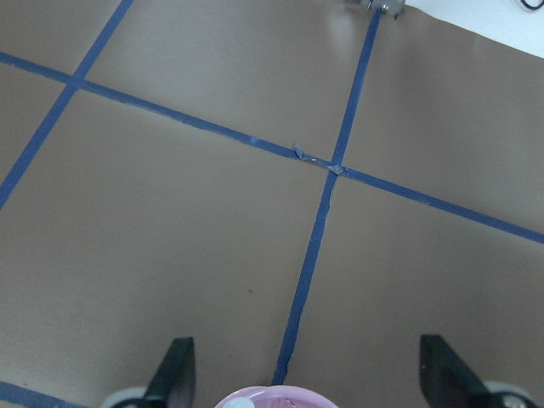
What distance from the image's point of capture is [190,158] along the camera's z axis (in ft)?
1.13

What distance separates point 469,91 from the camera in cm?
42.7

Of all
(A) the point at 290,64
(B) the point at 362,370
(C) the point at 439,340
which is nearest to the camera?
(C) the point at 439,340

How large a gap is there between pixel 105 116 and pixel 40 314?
0.17m

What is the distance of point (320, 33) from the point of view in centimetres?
42.3

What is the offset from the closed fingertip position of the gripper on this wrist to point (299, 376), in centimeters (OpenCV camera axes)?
(0.6, 6.9, 13.0)

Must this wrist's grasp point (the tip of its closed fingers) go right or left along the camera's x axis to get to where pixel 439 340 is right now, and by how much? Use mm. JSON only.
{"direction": "right", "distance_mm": 46}

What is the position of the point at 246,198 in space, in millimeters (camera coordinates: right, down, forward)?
(-24, -6, 337)

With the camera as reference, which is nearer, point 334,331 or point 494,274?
point 334,331

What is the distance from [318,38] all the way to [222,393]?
35.2 cm

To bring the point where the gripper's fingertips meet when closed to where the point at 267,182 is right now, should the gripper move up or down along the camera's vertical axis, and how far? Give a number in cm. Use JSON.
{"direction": "up", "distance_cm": 7.8}

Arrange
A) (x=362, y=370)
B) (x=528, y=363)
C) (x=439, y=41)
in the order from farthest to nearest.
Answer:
1. (x=439, y=41)
2. (x=528, y=363)
3. (x=362, y=370)

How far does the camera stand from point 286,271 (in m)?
0.32

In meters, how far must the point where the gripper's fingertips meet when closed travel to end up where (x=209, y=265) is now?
0.16

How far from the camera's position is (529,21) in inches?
23.41

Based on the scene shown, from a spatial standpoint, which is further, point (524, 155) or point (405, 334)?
point (524, 155)

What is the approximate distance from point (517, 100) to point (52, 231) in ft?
1.57

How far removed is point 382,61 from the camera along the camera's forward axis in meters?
0.42

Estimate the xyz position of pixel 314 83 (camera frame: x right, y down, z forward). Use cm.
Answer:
(4.0, -12.3, 39.6)

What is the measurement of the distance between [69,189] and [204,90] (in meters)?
0.15

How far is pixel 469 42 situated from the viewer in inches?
17.96

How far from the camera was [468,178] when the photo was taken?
383mm

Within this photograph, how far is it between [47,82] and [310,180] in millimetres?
250

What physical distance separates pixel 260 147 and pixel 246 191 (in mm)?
46

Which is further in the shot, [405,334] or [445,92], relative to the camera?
[445,92]

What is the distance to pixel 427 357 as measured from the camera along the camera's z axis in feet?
0.46

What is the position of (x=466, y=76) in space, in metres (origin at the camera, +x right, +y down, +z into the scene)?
(0.212, -0.142, 0.434)
